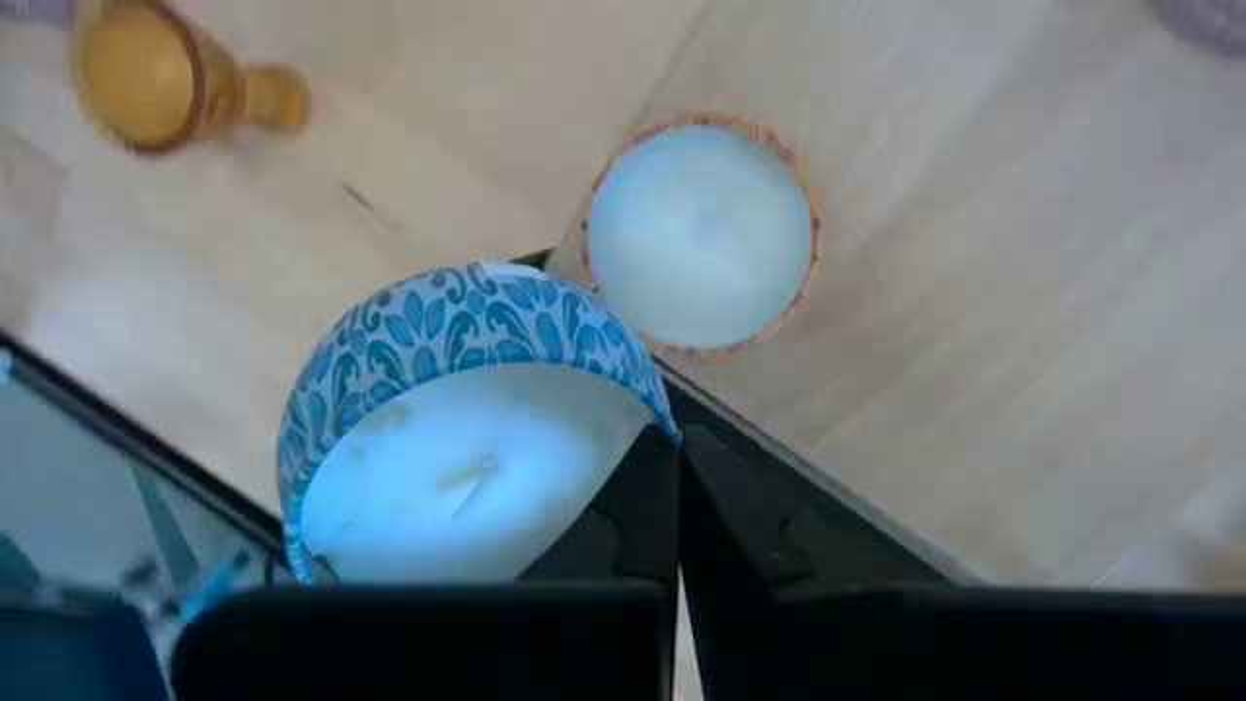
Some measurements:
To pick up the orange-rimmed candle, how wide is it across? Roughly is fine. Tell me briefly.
Probably around 6 cm.
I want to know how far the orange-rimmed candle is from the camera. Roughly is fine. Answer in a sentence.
The orange-rimmed candle sits about 16 cm away.
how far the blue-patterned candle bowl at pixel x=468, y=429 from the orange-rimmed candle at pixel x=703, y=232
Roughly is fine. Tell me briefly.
Roughly 8 cm in a straight line.
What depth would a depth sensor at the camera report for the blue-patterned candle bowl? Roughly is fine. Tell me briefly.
Around 11 cm.
